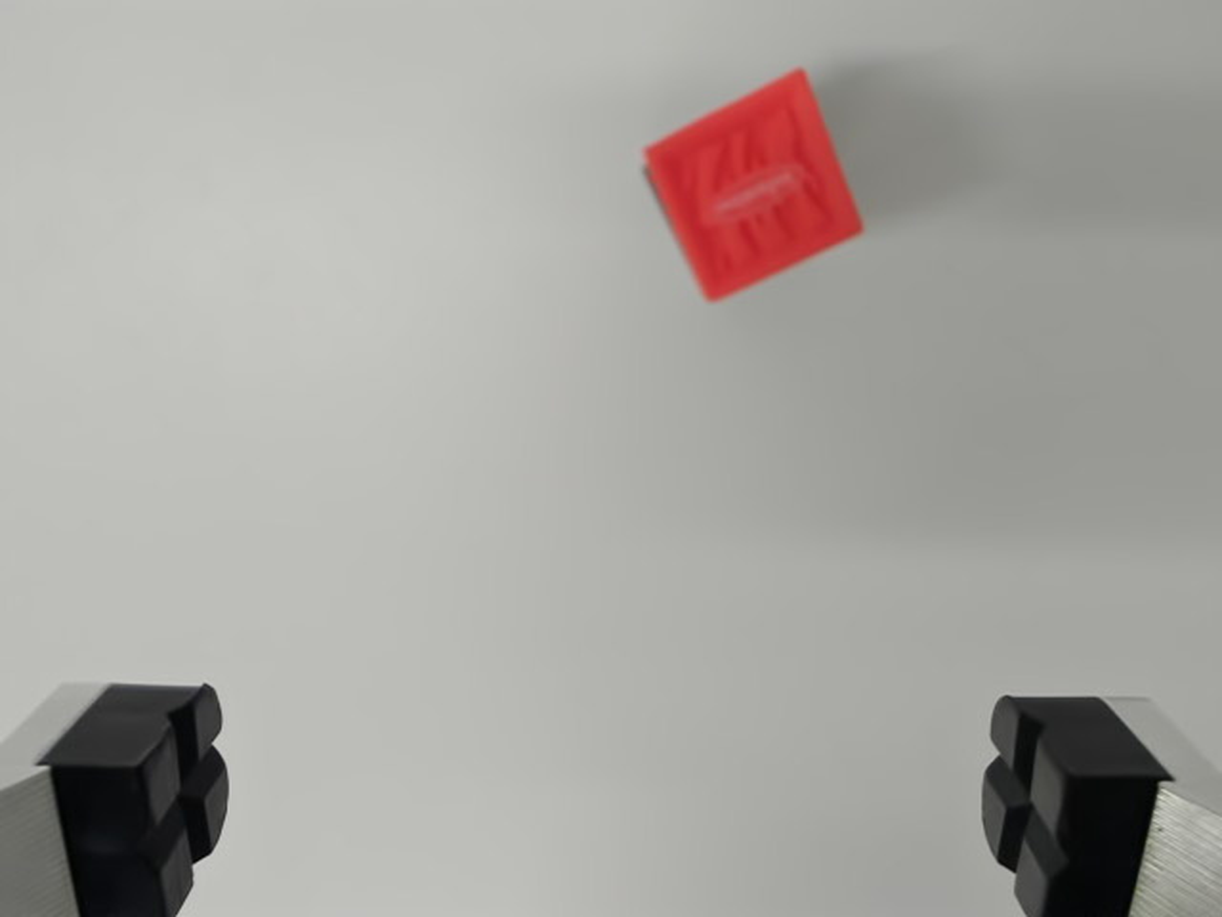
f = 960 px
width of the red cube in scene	0.056 m.
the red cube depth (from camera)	0.309 m.
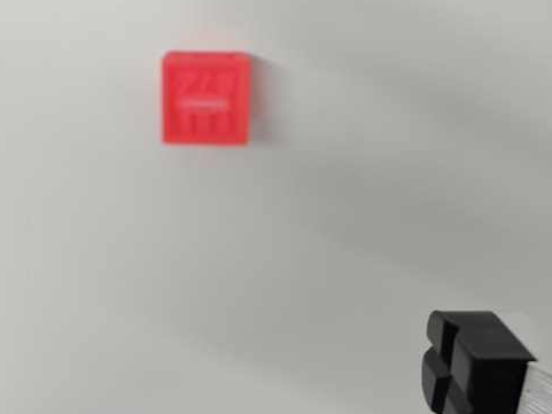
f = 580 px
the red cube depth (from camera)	0.355 m.
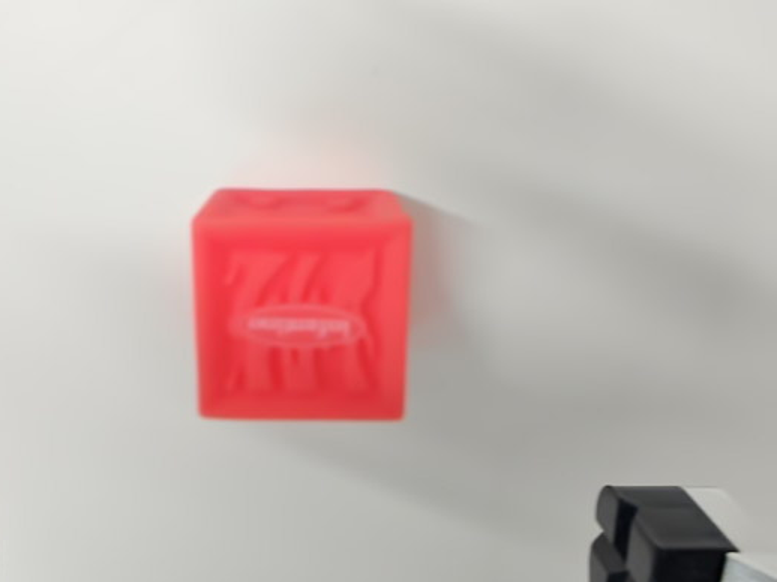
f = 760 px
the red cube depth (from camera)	0.186 m.
